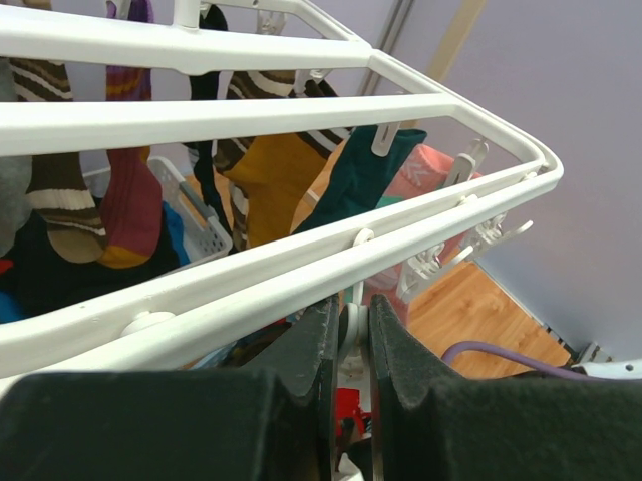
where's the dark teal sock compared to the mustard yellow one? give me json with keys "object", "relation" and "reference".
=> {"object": "dark teal sock", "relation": "next to", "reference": "mustard yellow sock"}
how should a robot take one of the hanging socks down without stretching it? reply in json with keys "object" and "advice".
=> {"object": "sock", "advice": "open the clip first, then lift the sock away gently instead of pulling on it"}
From where the camera is, is the spot at pixel x=73, y=135 the more distant one compared to the clip seen at x=351, y=317?
=> yes
How far into the scene is the spot at pixel x=472, y=108, counting from the camera? I need it in cm.
=> about 28.9 cm
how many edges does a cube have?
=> a cube has 12 edges.
Could you work out the distance between the spot at pixel x=472, y=108 and the clip seen at x=351, y=317? I need it in cm.
=> about 22.1 cm
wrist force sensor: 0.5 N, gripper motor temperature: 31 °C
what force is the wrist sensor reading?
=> 0.5 N
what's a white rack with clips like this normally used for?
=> it's used for hanging up laundry to dry.
